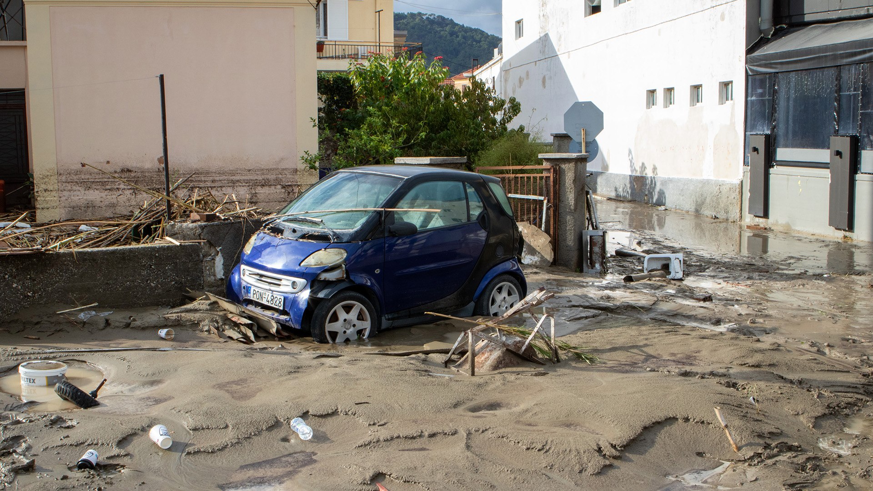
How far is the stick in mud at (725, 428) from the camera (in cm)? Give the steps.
Endpoints: (715, 407), (737, 451)
Physical span ≈ 30.1 cm
Apparent span = sqrt((737 - 715)^2 + (451 - 407)^2) = 49 px
Focal length ≈ 730 px
Distance = focal length * physical span / apparent span = 730 * 30.1 / 49 = 448.4 cm
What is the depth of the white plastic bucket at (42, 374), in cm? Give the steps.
Endpoints: (18, 369), (67, 369)
Physical span ≈ 32.1 cm
Apparent span = 67 - 18 = 49 px
Distance = focal length * physical span / apparent span = 730 * 32.1 / 49 = 478.2 cm
